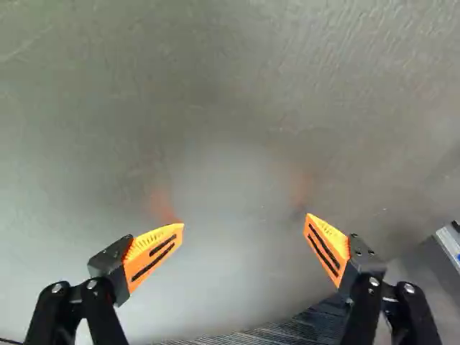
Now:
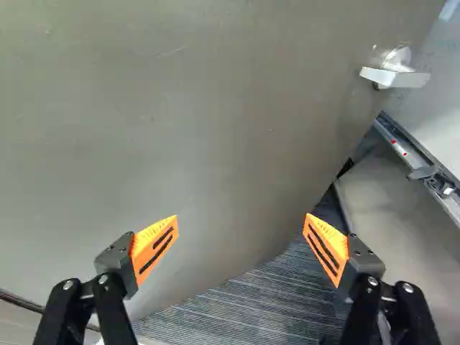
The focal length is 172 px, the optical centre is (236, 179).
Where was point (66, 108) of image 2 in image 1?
out of view
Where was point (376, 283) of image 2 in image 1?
on the gripper
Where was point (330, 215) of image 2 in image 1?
hidden
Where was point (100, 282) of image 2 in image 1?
on the gripper
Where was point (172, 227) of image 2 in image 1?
moved
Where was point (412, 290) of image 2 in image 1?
on the gripper
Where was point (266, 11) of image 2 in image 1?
out of view
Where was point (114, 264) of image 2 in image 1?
on the gripper
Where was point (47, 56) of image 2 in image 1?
out of view
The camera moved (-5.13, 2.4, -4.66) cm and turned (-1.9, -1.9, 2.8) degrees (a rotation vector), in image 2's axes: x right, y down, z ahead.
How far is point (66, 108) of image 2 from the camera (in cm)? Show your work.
Same point in image 1: out of view, so can't triangulate
Depth ≈ 18.6 cm
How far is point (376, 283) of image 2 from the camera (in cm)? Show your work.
Same point in image 1: it moves with the camera, so can't triangulate
Depth ≈ 10.1 cm
